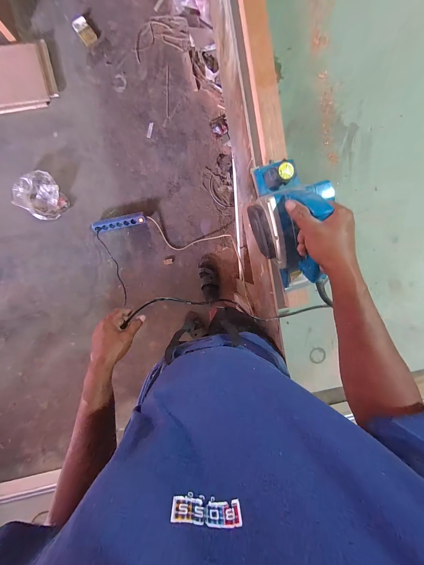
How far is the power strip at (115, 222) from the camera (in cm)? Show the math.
Opposite edges: (91, 228), (146, 217)
Physical size ≈ 32.2 cm
Apparent size = √((146 − 91)² + (228 − 217)²) = 56 px
Focal length ≈ 220 px
Distance from the camera = focal length × physical size / apparent size = 220 × 32.2 / 56 = 126.5 cm
